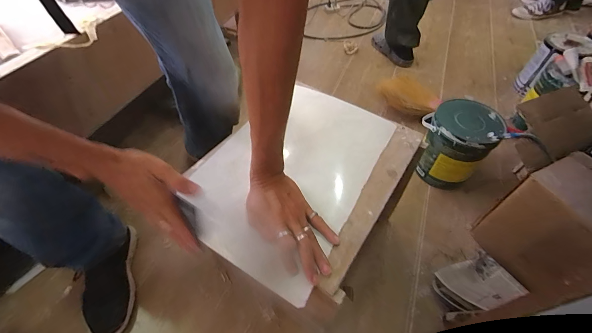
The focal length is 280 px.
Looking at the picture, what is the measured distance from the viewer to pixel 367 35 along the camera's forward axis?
1399 mm

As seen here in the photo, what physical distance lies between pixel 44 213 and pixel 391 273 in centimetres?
72.3

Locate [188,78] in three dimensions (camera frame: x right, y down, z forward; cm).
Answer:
(-18.4, -15.0, 48.3)

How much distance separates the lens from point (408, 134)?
546 millimetres

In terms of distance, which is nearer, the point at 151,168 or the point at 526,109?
the point at 151,168

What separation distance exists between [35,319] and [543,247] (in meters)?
1.125

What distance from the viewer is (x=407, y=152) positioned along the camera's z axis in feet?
1.706

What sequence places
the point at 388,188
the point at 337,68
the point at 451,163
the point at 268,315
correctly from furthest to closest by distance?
the point at 337,68 → the point at 451,163 → the point at 268,315 → the point at 388,188

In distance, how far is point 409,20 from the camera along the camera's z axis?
1181 mm

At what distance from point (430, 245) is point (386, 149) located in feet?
1.284

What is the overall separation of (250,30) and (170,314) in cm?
62.1

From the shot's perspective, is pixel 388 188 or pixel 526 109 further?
pixel 526 109

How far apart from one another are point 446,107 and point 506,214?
1.030ft

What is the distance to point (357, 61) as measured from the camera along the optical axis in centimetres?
132.2

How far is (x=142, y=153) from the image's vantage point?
0.387 metres

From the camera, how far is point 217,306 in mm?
643

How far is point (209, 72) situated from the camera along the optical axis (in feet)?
1.534

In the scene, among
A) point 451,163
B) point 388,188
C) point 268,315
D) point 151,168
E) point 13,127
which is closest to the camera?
point 13,127

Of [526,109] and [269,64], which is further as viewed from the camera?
[526,109]

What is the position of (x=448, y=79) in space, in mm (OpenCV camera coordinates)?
(673, -382, 1250)

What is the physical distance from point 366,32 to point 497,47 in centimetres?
76.9

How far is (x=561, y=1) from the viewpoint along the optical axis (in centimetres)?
167.1

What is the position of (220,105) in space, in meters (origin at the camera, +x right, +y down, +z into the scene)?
(-0.148, -0.119, 0.555)
